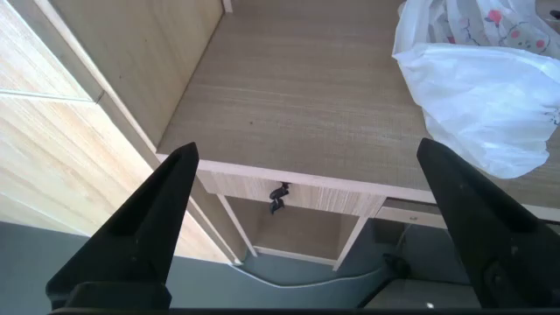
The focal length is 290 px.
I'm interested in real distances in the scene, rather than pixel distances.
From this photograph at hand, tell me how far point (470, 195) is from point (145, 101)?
1.100 ft

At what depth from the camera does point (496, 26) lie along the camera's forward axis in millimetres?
433

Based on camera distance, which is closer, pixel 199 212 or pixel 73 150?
pixel 73 150

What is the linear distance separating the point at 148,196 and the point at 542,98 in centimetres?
36.3

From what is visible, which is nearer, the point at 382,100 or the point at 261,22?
the point at 382,100

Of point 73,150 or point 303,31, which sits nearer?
point 73,150

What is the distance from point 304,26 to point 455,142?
316 millimetres

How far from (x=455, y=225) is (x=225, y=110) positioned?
1.118ft

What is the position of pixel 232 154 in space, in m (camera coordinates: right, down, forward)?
(-0.058, -0.011, 0.359)

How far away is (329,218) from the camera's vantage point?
2.922 feet

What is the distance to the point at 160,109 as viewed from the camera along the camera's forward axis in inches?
14.42

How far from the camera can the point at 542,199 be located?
0.31 meters

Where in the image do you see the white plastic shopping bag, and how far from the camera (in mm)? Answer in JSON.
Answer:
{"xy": [490, 79], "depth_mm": 275}

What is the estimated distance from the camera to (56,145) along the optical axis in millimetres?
359

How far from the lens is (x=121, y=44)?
0.28 metres

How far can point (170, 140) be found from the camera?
0.37 m

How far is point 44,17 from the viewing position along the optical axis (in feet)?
0.70

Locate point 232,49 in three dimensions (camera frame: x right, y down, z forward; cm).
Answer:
(-7.6, -18.6, 46.7)
